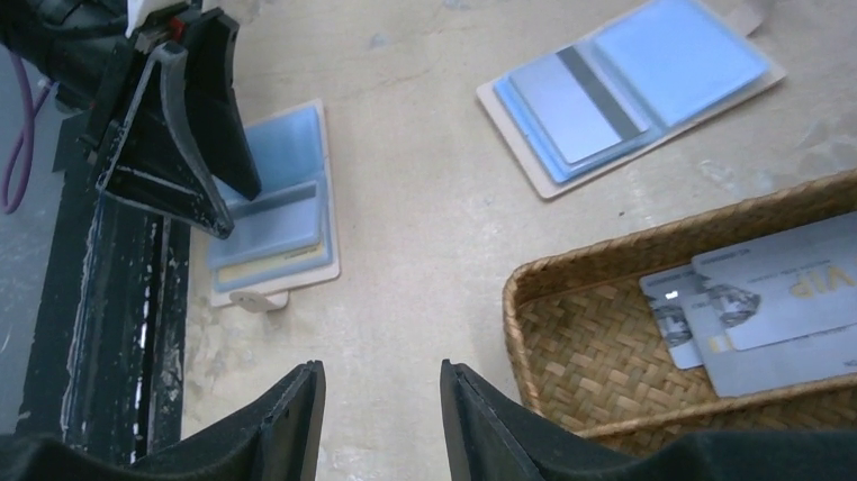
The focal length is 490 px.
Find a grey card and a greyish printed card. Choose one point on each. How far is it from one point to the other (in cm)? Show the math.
Grey card: pixel (673, 283), depth ≈ 26.6 cm
Greyish printed card: pixel (778, 280), depth ≈ 24.9 cm
Offset in the image plane ≈ 4.5 cm
Depth offset = 26.6 - 24.9 = 1.7 cm
Straight-line distance = √(offset in the image plane² + depth offset²) = √(4.5² + 1.7²) = 4.8 cm
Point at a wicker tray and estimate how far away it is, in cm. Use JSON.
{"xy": [600, 381], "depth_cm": 26.5}
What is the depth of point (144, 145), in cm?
28.5
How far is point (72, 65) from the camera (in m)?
0.274
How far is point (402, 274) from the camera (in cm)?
32.8
